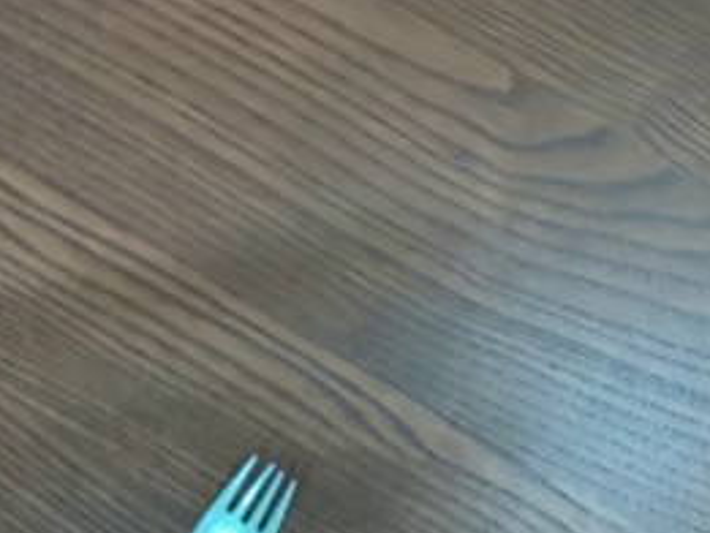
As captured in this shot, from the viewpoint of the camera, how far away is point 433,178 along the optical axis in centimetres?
32.3

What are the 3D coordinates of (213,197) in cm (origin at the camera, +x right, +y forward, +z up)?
(-4.9, 32.6, 2.4)

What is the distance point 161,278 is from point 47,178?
55 mm

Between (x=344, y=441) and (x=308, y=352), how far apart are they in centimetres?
3.4

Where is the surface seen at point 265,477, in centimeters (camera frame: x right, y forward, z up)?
(-3.0, 30.5, -7.3)

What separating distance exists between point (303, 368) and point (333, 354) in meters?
0.011

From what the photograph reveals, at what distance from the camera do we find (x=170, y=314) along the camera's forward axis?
32.0 centimetres

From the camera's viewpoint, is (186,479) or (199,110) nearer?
(186,479)

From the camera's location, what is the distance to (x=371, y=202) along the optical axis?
32.3 cm

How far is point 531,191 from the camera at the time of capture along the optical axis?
12.59 inches

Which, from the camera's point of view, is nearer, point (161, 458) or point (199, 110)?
point (161, 458)

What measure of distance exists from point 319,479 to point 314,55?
0.153 metres

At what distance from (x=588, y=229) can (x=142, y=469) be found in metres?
0.179

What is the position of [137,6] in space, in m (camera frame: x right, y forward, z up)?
(-0.078, 0.340, 0.094)

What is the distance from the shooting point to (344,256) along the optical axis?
0.320m

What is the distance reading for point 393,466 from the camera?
0.306 metres

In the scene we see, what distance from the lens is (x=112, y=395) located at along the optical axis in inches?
12.45

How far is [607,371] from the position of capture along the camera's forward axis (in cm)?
30.7

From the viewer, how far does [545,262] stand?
31.5cm

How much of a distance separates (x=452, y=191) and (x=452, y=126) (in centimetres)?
2.4
